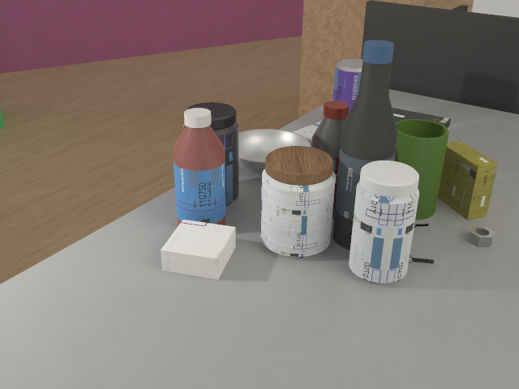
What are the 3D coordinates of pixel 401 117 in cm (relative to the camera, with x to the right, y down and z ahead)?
(20.9, -11.3, 86.3)

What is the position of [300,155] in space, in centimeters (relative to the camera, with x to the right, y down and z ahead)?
(4.5, -4.3, 64.7)

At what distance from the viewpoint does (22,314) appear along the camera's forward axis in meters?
0.566

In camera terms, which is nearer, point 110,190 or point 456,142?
point 456,142

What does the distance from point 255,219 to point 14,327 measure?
30.6cm

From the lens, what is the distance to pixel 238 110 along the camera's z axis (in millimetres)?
3304

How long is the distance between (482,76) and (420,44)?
135mm

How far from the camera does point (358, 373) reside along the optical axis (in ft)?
1.653

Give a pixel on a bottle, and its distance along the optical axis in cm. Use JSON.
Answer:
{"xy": [199, 171], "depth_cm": 65.7}

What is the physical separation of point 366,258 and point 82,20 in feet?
12.674

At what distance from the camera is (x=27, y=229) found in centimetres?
214.3

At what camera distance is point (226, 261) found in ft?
2.112

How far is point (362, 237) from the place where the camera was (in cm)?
59.6

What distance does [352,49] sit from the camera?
2.594 m

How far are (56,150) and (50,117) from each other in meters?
0.475

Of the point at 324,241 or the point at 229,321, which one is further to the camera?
the point at 324,241

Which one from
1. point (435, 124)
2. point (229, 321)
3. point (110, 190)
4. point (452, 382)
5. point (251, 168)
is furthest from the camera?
point (110, 190)

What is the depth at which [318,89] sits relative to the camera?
2771mm

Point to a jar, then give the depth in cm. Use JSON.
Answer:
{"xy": [297, 201], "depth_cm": 61.8}
